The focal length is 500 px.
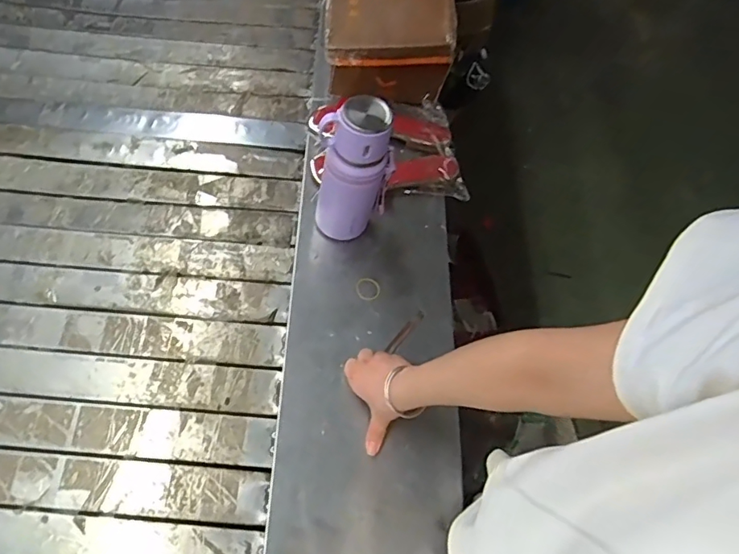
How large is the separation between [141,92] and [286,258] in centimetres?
46.0

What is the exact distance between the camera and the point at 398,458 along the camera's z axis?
2.136 ft

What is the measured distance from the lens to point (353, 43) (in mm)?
823

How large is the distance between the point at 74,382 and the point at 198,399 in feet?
0.56

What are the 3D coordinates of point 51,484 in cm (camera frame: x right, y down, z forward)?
(-39.7, 25.8, 57.8)

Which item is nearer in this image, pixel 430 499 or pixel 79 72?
pixel 430 499

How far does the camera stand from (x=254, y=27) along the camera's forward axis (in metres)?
1.02

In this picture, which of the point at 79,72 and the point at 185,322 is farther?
the point at 79,72

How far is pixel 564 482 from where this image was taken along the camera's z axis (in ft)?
1.03

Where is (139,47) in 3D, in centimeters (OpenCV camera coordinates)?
(-46.9, -46.8, 94.5)

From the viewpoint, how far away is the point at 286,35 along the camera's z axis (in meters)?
1.02

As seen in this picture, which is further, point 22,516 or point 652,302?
point 22,516

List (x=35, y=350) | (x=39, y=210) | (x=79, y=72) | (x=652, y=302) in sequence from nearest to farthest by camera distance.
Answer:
(x=652, y=302)
(x=35, y=350)
(x=39, y=210)
(x=79, y=72)

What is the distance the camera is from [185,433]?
637mm

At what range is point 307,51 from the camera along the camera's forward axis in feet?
3.30

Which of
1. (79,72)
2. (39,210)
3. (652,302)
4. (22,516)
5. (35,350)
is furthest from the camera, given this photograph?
(79,72)

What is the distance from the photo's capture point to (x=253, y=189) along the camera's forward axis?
2.731ft

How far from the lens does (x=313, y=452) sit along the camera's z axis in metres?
0.63

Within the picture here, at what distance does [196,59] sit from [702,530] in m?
1.02

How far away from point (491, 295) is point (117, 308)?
1.01 meters

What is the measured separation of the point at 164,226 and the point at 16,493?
0.42 metres

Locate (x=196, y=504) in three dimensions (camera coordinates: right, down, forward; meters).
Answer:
(-0.216, 0.280, 0.603)
